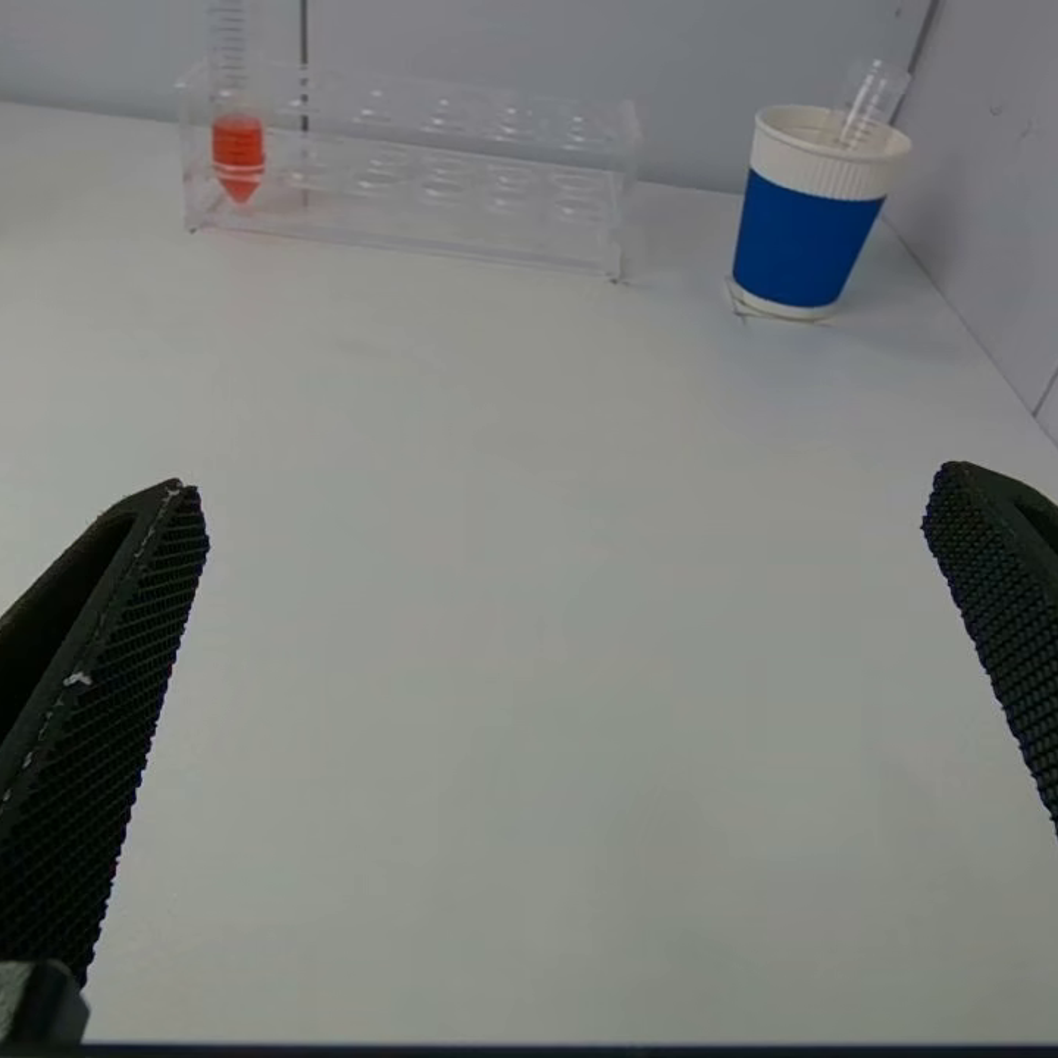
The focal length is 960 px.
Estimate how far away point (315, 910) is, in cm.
22.2
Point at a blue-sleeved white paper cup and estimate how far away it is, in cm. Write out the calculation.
Pixel: (814, 181)
Endpoints: (804, 317), (831, 146)
Size in the image = sqrt((831 - 804)^2 + (317 - 146)^2) = 173 px
Real size: about 8.7 cm
Distance from the camera = focal length * real size / size in the image = 960 * 8.7 / 173 = 48.3 cm
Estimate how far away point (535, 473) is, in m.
0.369
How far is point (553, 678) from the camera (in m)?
0.289
